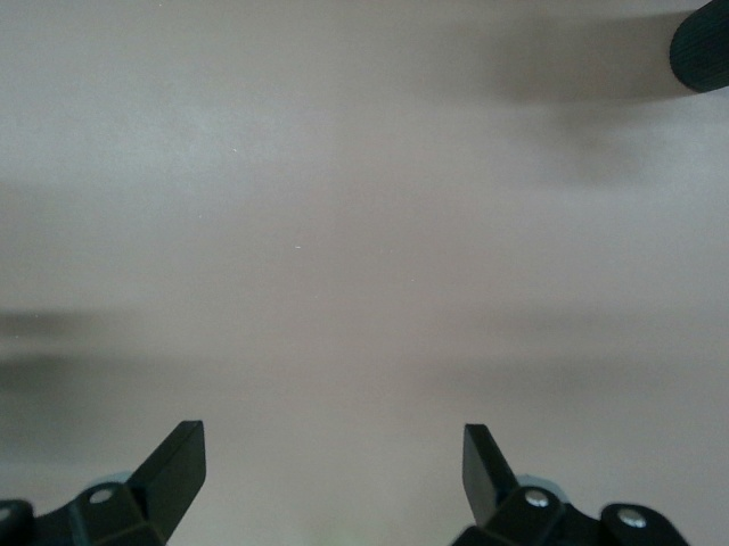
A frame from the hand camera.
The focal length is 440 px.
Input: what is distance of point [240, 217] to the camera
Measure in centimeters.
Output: 56.5 centimeters
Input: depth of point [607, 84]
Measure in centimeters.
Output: 53.3 centimeters
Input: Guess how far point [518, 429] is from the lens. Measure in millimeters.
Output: 604 millimeters
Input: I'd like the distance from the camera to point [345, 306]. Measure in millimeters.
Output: 581 millimeters
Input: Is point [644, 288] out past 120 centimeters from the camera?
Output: no
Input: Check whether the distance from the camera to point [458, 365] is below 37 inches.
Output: yes
